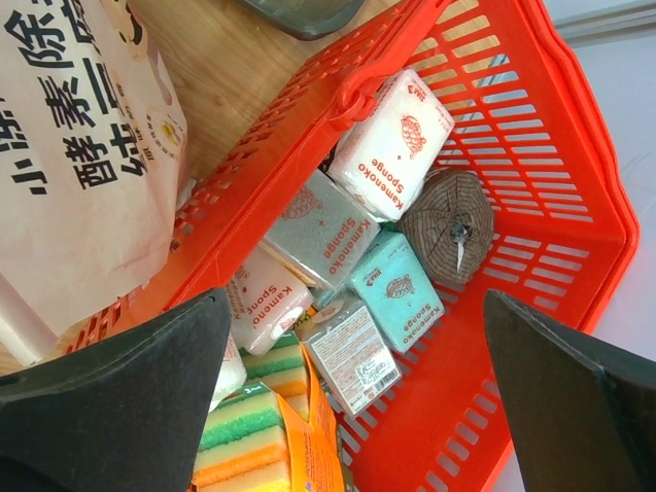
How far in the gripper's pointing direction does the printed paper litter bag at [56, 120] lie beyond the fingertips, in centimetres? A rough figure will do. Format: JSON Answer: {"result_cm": 8}
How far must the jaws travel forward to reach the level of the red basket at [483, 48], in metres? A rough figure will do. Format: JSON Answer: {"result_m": 0.24}
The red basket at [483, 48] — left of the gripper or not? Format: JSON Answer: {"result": false}
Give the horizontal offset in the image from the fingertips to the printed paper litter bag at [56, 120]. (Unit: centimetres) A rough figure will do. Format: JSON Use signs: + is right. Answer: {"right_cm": -12}
